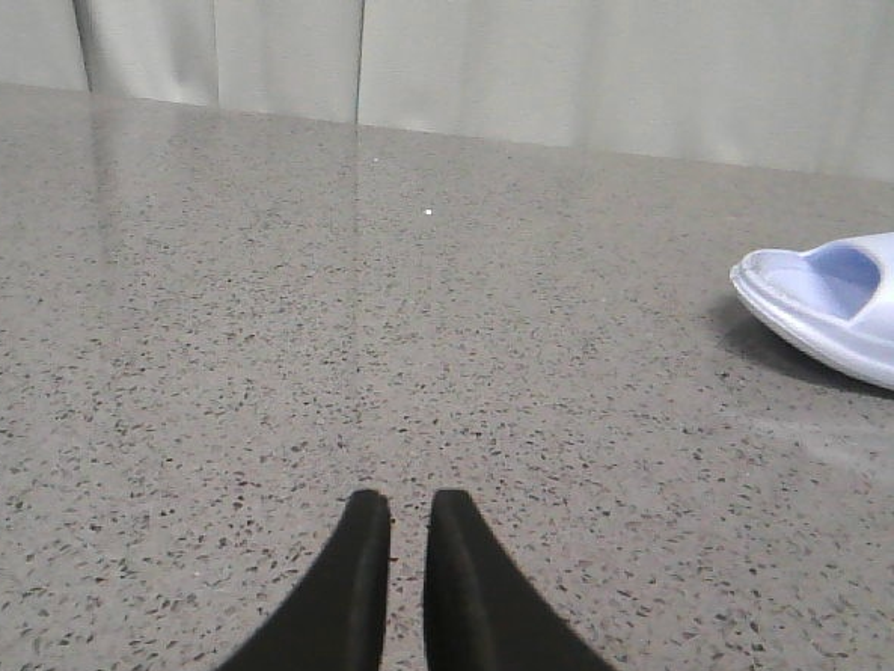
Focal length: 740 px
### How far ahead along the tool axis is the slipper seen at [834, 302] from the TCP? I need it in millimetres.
About 199mm, forward only.

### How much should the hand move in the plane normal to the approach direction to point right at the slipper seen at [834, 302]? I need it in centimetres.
The gripper should go 18.0cm right and 2.6cm down.

